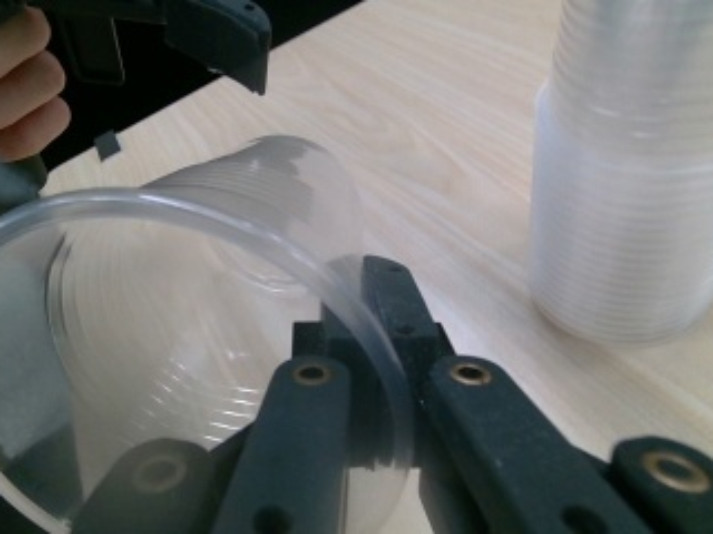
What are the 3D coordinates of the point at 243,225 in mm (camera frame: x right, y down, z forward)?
(-17, -6, 74)

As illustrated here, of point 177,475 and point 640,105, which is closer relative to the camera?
point 177,475

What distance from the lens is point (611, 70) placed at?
13.5 cm

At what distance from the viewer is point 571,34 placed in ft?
0.47

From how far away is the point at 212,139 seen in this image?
0.40 m

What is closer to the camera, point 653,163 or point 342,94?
point 653,163

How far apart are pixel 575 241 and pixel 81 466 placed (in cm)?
17.7

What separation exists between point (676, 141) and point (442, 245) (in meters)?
0.14

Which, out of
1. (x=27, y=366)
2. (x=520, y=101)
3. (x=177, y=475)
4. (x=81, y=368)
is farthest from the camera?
(x=520, y=101)

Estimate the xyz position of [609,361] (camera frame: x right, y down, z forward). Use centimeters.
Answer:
(10.1, 3.8, 20.3)

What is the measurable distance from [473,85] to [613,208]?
0.731 feet

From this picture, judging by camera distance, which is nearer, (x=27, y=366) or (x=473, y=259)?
(x=27, y=366)

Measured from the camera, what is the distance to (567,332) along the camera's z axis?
8.49 inches

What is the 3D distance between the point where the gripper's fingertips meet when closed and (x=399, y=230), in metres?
0.17

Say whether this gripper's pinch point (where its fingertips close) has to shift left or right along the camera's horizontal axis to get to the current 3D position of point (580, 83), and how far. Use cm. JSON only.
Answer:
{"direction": "right", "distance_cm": 6.5}

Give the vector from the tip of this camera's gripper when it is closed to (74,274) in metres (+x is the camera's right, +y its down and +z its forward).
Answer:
(-0.085, -0.004, 0.027)

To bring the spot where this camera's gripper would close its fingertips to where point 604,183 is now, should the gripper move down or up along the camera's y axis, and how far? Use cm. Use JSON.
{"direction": "up", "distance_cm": 3.2}

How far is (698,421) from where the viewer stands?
18.2 cm

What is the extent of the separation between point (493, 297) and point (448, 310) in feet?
0.07

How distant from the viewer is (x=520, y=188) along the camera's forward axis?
27.7 centimetres

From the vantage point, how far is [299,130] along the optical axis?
0.37m

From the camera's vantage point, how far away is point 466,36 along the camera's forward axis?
401mm

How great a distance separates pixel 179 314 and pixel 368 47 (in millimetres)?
343

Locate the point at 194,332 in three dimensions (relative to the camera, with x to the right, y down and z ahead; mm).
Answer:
(-59, 24, 173)

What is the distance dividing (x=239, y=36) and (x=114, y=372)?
11.5cm

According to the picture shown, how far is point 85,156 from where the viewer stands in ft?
1.43

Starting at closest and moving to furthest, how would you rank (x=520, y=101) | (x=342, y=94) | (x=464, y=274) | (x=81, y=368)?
(x=81, y=368) < (x=464, y=274) < (x=520, y=101) < (x=342, y=94)
